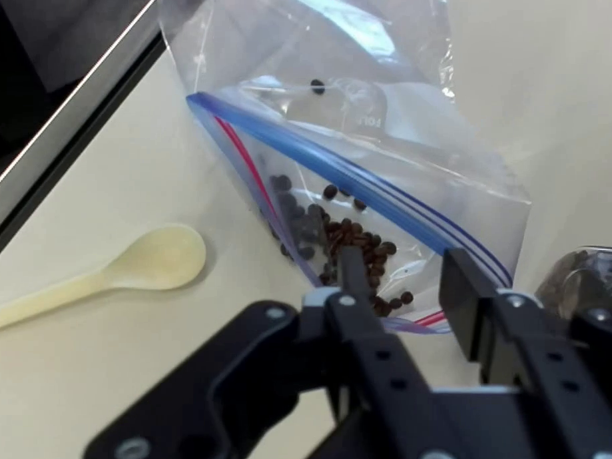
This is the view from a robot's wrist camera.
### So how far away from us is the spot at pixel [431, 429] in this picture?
Approx. 7.4 centimetres

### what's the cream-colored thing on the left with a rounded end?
a spoon

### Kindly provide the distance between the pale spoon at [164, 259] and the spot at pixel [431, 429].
Approx. 23.1 centimetres

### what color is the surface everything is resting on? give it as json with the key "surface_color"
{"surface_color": "off-white"}

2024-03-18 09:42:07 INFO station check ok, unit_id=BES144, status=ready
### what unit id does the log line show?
the unit id is BES144.

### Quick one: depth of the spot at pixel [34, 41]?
Approx. 116.0 centimetres

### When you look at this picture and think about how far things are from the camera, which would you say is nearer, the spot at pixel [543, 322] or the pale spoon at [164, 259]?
The spot at pixel [543, 322]

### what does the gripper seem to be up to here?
handling a zip bag of small dark beans

